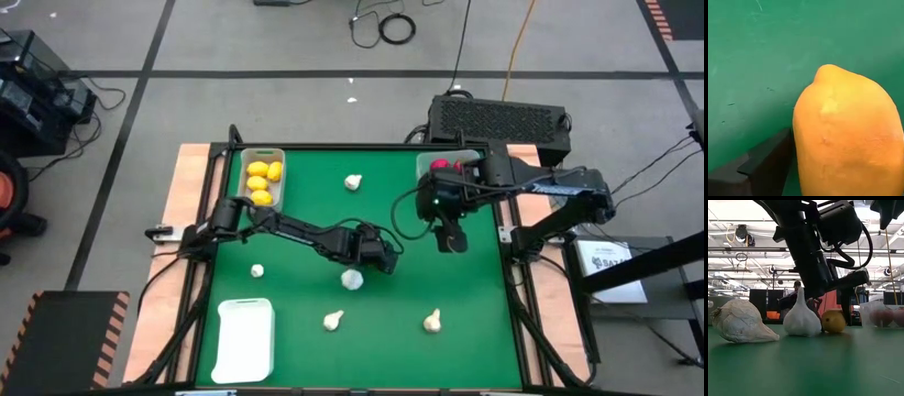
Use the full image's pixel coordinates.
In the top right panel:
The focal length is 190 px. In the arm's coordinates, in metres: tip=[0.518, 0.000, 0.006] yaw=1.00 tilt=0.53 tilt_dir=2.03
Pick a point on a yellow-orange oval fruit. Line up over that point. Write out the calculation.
Yellow-orange oval fruit: at (849, 137)
Where the gripper would land: (836, 137)
Error right in the picture ≈ -0.009 m (measured parallel to the ground, though from here the point appears right of the landing spot)
Error up in the picture ≈ 0.003 m
Picture right, in the arm's axes = (cos(yaw), sin(yaw)) = (cos(1.00), sin(1.00)) = (0.540, 0.841)
Picture up, in the arm's axes = (-sin(yaw), cos(yaw)) = (-0.841, 0.540)
Move = error right · picture right + error up · picture up = -0.009 · (0.540, 0.841) + 0.003 · (-0.841, 0.540) = (-0.007, -0.006) m
Goal = tip + move = (0.518, 0.000) + (-0.007, -0.006) = (0.511, -0.006) m
Length of the move = √((-0.007)² + (-0.006)²) = 0.009 m
Lined up already (within 0.02 m)? 0.009 < 0.02, so yes
